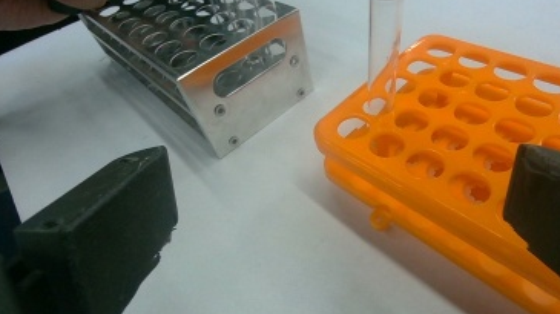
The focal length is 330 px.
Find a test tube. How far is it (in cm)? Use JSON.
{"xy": [387, 2], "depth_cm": 14.0}
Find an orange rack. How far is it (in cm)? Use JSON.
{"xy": [421, 157], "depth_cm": 16.5}
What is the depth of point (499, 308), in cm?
15.8
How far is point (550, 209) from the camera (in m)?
0.074
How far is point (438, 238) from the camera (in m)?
0.160
